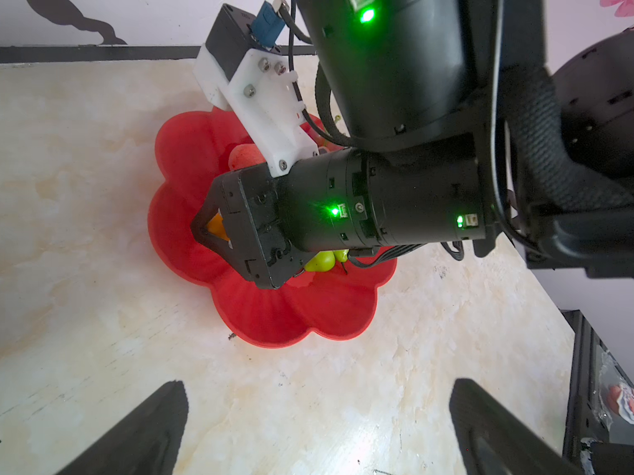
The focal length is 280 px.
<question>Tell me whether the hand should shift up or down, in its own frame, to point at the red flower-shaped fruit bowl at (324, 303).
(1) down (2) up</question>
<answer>(1)</answer>
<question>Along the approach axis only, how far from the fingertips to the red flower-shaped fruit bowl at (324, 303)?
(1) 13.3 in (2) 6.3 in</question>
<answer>(2)</answer>
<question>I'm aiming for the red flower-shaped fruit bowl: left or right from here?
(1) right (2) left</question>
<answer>(1)</answer>
